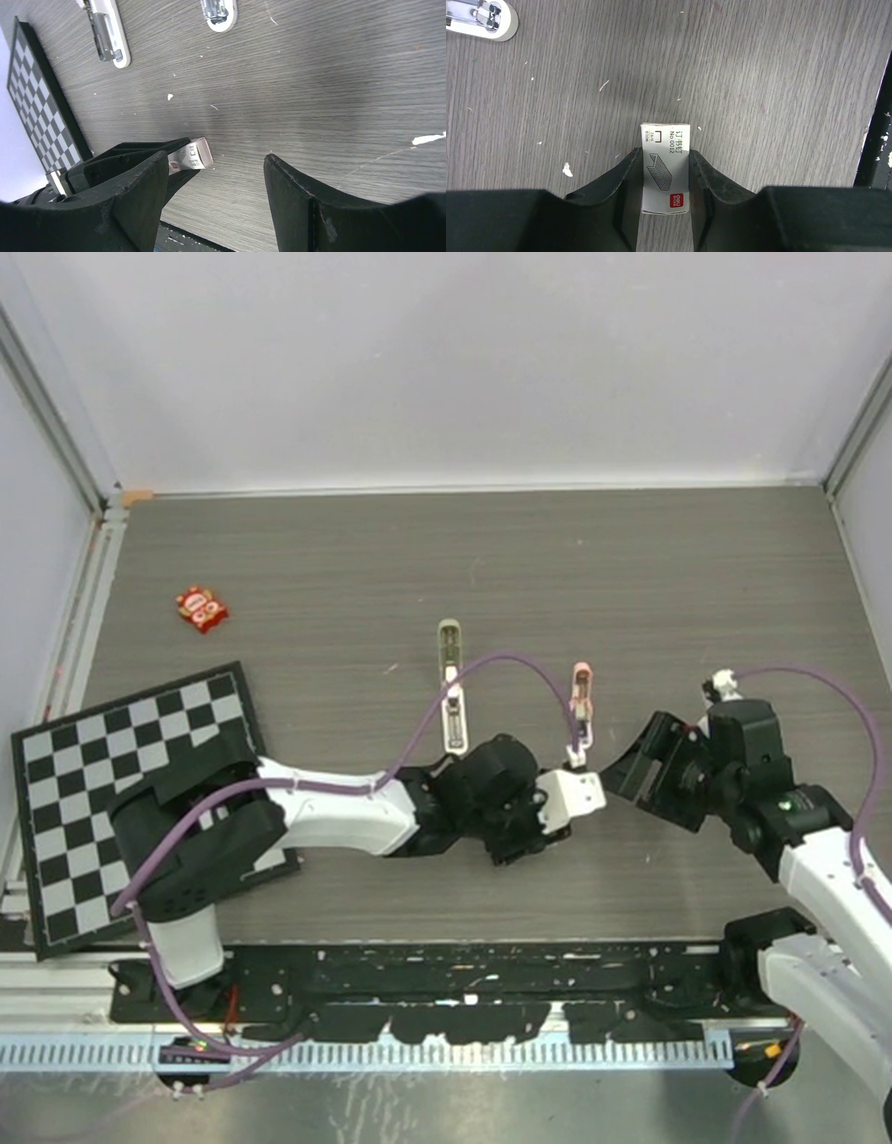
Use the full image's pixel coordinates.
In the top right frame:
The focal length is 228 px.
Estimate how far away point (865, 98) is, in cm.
14.4
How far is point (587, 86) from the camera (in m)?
0.153
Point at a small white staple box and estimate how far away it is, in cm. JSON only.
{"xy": [665, 168], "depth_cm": 13.7}
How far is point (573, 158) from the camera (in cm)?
15.8
